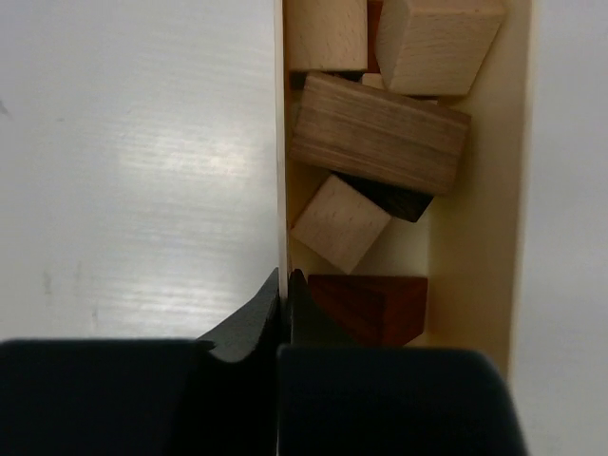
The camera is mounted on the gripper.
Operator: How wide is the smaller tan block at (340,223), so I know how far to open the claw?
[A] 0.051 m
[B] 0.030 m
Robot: B
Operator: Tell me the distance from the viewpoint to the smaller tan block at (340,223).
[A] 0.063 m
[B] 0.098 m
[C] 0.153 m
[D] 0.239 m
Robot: C
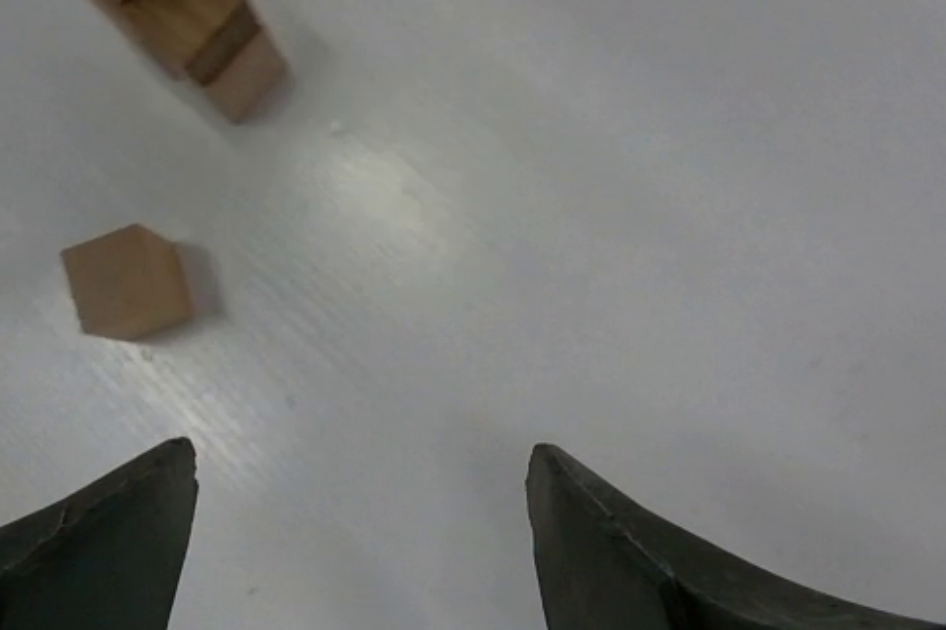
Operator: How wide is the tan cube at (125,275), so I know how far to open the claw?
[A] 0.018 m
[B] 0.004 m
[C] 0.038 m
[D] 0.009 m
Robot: C
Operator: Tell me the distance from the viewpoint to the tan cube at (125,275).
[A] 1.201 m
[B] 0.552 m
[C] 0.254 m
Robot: C
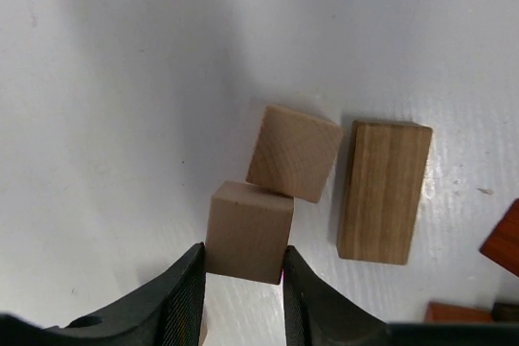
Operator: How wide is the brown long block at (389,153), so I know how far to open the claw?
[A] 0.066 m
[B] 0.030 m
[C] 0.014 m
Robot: B
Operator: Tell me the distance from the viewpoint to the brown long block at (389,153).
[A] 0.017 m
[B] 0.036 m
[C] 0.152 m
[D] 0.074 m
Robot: C
